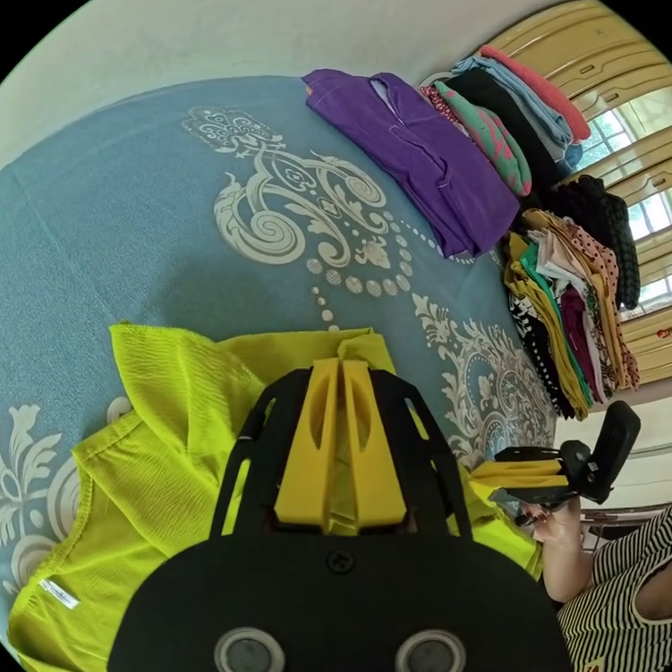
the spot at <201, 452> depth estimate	11.9 cm
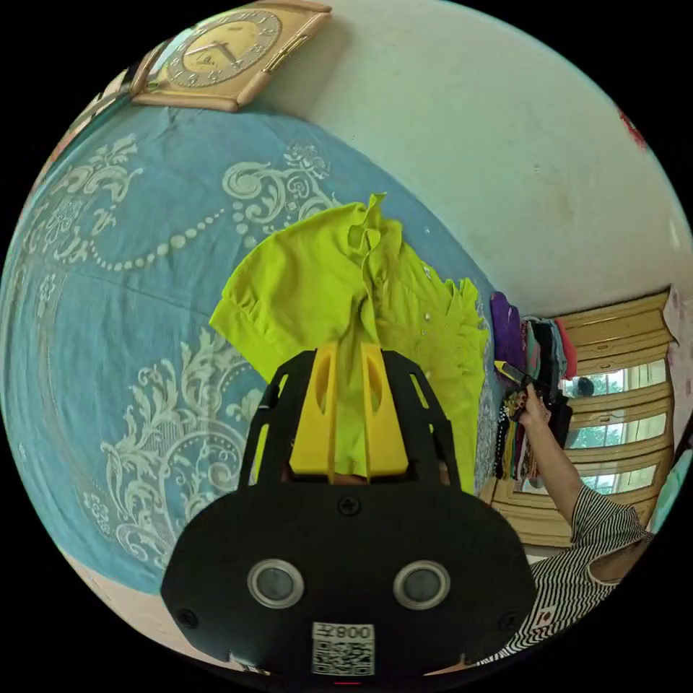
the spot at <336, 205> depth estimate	36.8 cm
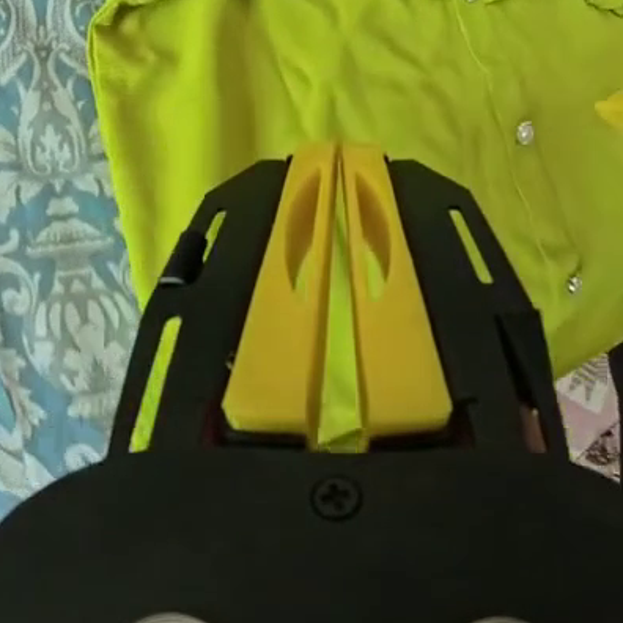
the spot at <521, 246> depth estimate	36.3 cm
